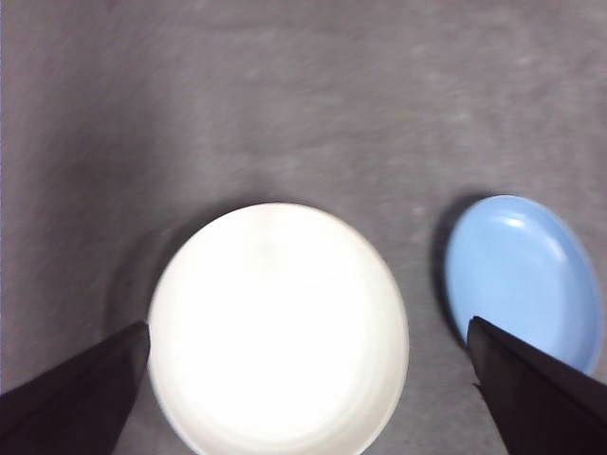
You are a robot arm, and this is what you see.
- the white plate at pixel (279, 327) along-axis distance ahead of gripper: 0.194 meters
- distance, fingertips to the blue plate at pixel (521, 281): 0.397 meters
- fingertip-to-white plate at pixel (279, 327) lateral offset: Left 0.026 meters
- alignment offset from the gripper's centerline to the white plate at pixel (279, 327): Left 0.026 meters / down 0.127 meters
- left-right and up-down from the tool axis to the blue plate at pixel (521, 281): Right 0.219 meters / down 0.140 meters
